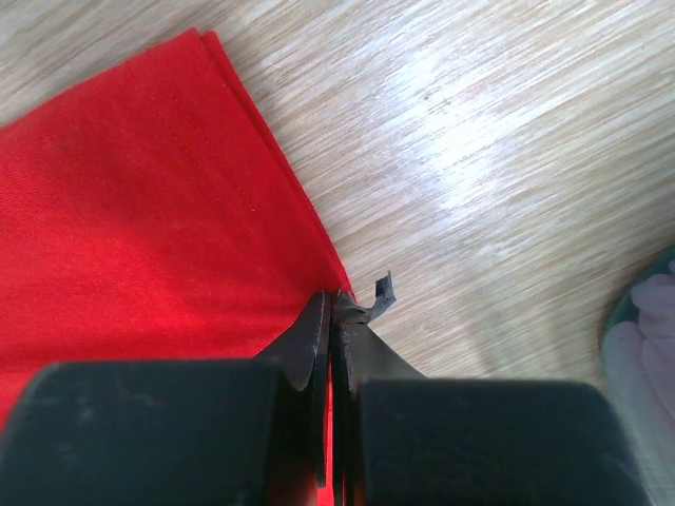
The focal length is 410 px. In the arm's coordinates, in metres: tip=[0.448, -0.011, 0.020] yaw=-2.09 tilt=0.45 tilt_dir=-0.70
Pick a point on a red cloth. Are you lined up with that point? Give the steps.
Red cloth: pixel (162, 234)
Going straight down, the gripper lands at: (330, 297)
Offset right in the picture ≈ -0.055 m
Offset up in the picture ≈ 0.027 m
Picture right, in the arm's axes = (cos(yaw), sin(yaw)) = (cos(-2.09), sin(-2.09)) = (-0.496, -0.868)
Picture up, in the arm's axes = (-sin(yaw), cos(yaw)) = (0.868, -0.496)
Move = offset right × picture right + offset up × picture up = -0.055 × (-0.496, -0.868) + 0.027 × (0.868, -0.496) = (0.051, 0.034) m
Target = tip + move = (0.448, -0.011) + (0.051, 0.034) = (0.499, 0.023) m
Distance to move = √(0.051² + 0.034²) = 0.061 m
Lined up (within 0.02 m)? 0.061 ≥ 0.02, so no
